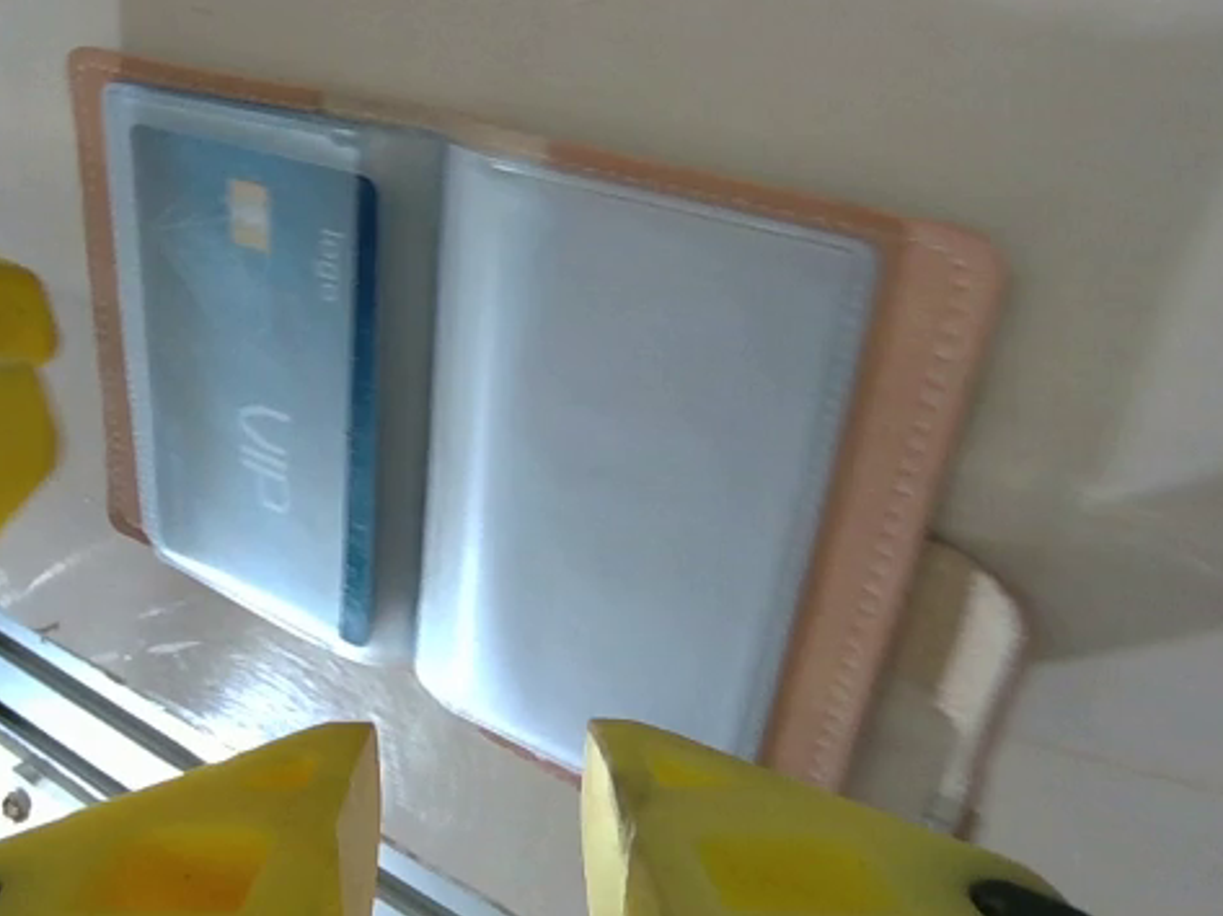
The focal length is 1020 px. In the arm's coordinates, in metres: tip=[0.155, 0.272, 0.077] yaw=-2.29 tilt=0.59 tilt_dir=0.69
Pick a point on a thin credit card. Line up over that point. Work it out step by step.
Thin credit card: at (257, 241)
Spot straight below the gripper: (707, 537)
Offset right in the picture ≈ -0.078 m
Offset up in the picture ≈ 0.031 m
Picture right, in the arm's axes = (cos(yaw), sin(yaw)) = (cos(-2.29), sin(-2.29)) = (-0.659, -0.752)
Picture up, in the arm's axes = (-sin(yaw), cos(yaw)) = (0.752, -0.659)
Move = offset right × picture right + offset up × picture up = -0.078 × (-0.659, -0.752) + 0.031 × (0.752, -0.659) = (0.075, 0.038) m
Goal = tip + move = (0.155, 0.272) + (0.075, 0.038) = (0.230, 0.310) m
Distance to move = √(0.075² + 0.038²) = 0.084 m
Lined up to begin with (within 0.02 m)? 0.084 ≥ 0.02, so no
